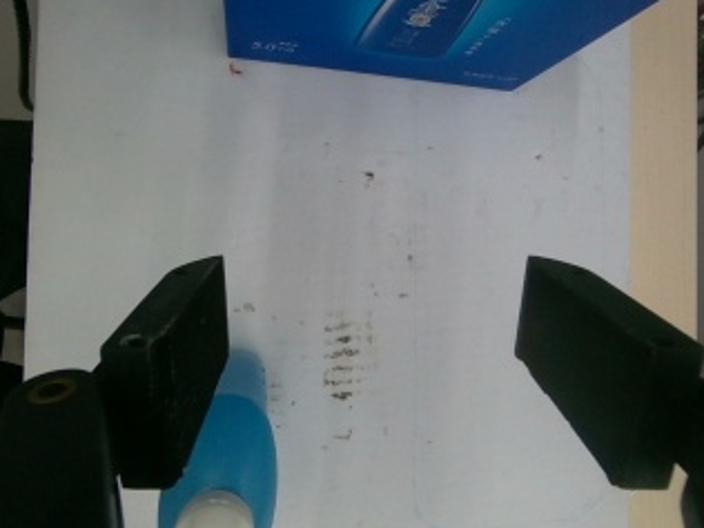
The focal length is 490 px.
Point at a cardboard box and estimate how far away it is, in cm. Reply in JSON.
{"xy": [475, 41], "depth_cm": 33.1}
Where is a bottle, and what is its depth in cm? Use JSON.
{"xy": [223, 495], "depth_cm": 19.8}
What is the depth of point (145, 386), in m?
0.068
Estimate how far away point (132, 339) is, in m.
0.070
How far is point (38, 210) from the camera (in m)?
0.358
